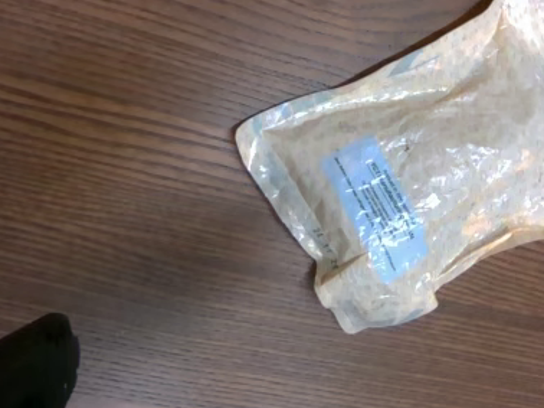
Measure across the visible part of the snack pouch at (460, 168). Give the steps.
Real size ≈ 13.0 cm
Opposite edges: (404, 57), (501, 249)
Size in pixels = √((501 − 404)² + (249 − 57)²) = 215 px
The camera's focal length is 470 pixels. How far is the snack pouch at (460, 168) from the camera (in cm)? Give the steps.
Depth = focal length × real size ÷ size in pixels = 470 × 13.0 ÷ 215 = 28.4 cm
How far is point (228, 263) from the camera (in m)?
0.269
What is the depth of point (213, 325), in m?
0.269
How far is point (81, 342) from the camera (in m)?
0.254
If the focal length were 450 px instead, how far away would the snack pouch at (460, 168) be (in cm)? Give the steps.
Depth = focal length × real size ÷ size in pixels = 450 × 13.0 ÷ 215 = 27.2 cm
